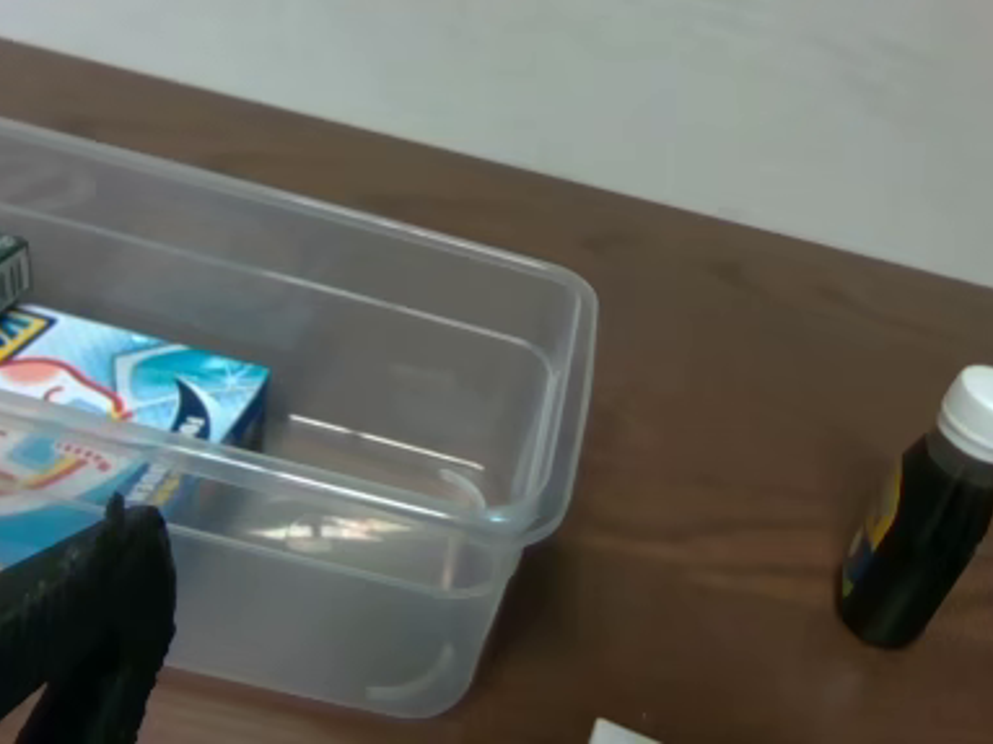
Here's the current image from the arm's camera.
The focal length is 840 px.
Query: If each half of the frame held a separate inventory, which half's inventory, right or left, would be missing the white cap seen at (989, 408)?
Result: Left
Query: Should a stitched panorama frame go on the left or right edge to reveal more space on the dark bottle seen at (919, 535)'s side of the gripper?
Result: Right
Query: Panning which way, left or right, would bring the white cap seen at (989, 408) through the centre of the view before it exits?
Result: Right
